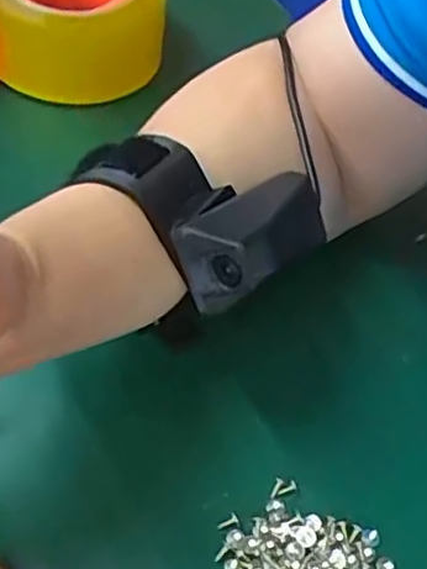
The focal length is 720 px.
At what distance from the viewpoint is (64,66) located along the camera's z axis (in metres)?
0.394

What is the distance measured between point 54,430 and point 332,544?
12.1cm

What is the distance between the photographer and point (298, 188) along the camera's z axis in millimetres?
270

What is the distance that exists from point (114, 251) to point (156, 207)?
0.026 m

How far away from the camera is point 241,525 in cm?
27.9

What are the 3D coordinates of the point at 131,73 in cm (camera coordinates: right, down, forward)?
(-4.6, -11.7, 41.7)

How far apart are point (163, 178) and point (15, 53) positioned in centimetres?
17.4

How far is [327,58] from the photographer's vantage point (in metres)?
0.324

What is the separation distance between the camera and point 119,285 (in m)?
0.247

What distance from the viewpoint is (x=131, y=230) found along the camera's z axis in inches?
9.96

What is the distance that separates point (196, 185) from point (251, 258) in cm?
5.6

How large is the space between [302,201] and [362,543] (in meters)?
0.135

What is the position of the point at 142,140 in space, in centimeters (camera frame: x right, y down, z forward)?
(-2.6, -5.2, 27.2)

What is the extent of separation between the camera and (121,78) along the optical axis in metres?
0.414

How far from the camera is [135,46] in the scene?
405mm

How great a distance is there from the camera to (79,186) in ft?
0.845

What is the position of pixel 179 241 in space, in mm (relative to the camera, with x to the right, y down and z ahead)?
(-11, -14, 241)

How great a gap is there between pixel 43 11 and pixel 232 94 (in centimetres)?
12.8
